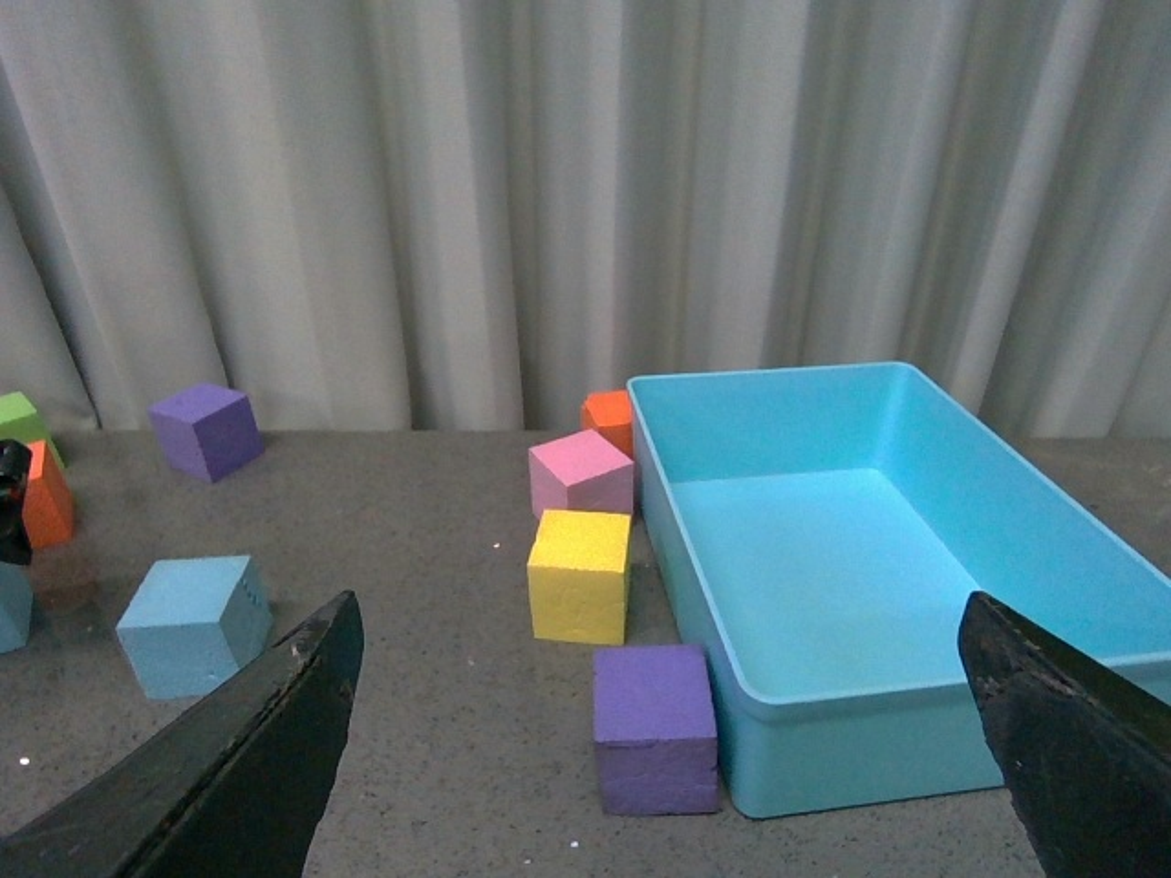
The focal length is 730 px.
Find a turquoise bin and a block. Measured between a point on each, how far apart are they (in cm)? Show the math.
Turquoise bin: at (831, 507), depth ≈ 59.3 cm
Block: at (652, 694), depth ≈ 36.1 cm
Offset in the image plane ≈ 18.3 cm
Depth offset = 59.3 - 36.1 = 23.2 cm
Straight-line distance = √(offset in the image plane² + depth offset²) = √(18.3² + 23.2²) = 29.5 cm
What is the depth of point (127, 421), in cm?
71.7
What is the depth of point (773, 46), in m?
0.555
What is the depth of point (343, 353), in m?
0.677
